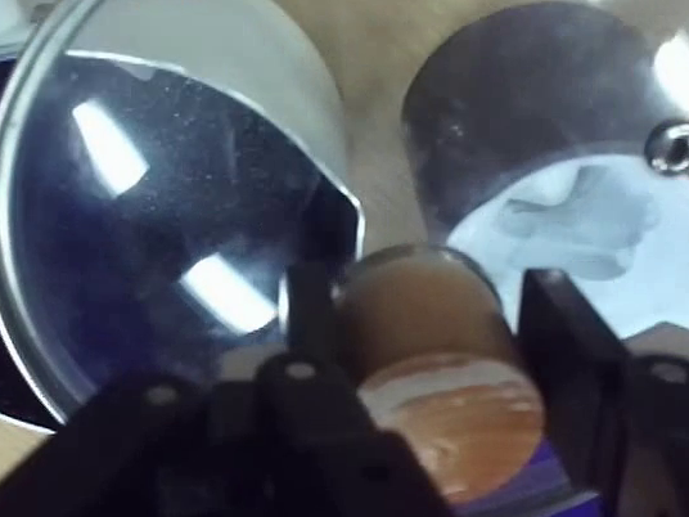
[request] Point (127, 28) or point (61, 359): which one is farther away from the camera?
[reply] Point (61, 359)
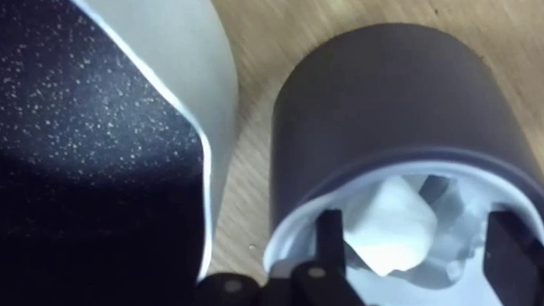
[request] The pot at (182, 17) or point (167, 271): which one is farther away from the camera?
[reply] Point (167, 271)
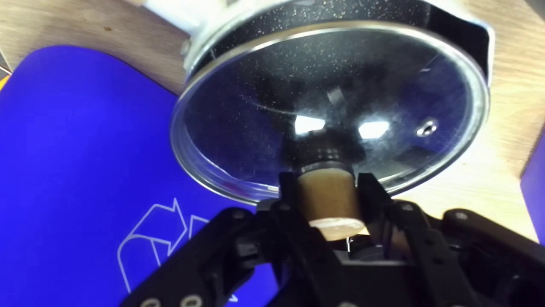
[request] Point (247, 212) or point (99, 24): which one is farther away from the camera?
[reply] Point (99, 24)
